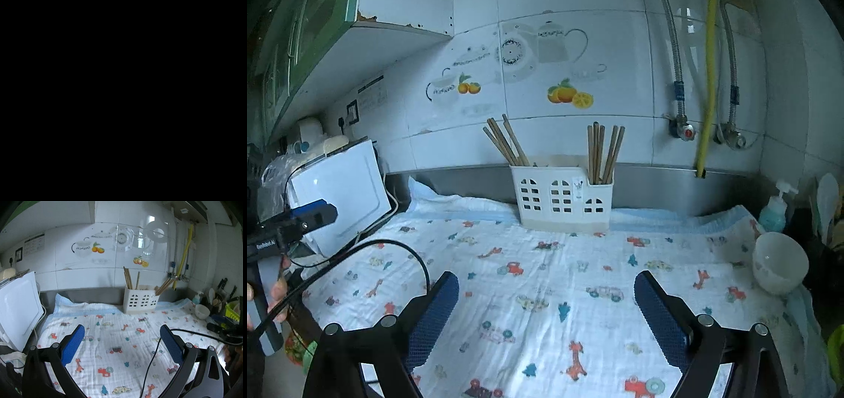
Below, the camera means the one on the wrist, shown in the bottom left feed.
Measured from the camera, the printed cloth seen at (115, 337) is 0.337 m away.
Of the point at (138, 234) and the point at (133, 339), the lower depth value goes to the point at (133, 339).
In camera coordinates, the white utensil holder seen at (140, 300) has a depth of 0.458 m.
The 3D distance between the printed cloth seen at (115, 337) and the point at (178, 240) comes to 0.717 m.
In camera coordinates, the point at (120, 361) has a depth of 0.245 m.
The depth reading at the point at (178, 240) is 0.480 m.
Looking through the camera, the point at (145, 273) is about 0.534 m away.
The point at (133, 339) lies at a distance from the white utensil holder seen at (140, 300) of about 0.200 m.
